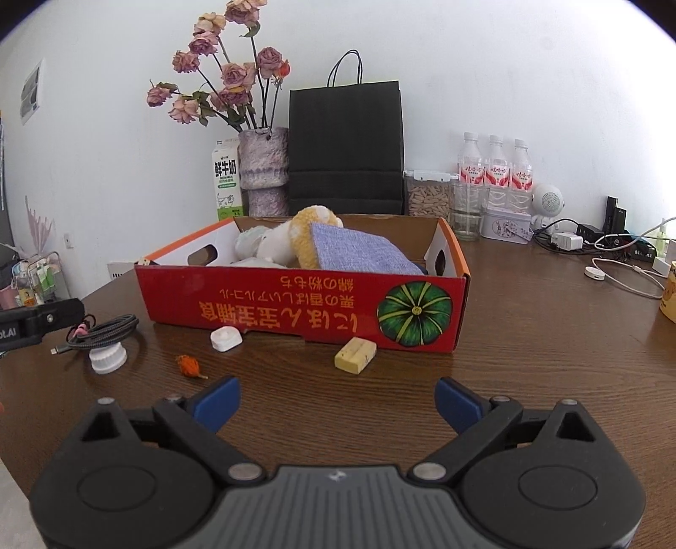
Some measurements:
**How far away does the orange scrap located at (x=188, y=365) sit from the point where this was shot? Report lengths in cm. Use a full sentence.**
The orange scrap located at (x=188, y=365) is at a depth of 23.2 centimetres.

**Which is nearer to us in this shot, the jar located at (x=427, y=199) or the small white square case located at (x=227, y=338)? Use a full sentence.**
Weighing the jar located at (x=427, y=199) against the small white square case located at (x=227, y=338) for camera distance, the nearer is the small white square case.

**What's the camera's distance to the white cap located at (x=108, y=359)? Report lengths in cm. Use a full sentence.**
Seen from the camera, the white cap located at (x=108, y=359) lies at a depth of 23.4 centimetres.

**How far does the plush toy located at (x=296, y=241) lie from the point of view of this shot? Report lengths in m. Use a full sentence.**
The distance from the camera to the plush toy located at (x=296, y=241) is 0.362 metres.

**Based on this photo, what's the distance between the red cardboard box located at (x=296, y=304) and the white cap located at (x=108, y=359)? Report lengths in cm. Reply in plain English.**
Straight-line distance, the red cardboard box located at (x=296, y=304) to the white cap located at (x=108, y=359): 19.0 centimetres.

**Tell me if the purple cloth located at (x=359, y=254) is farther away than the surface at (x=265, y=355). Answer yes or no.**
Yes.

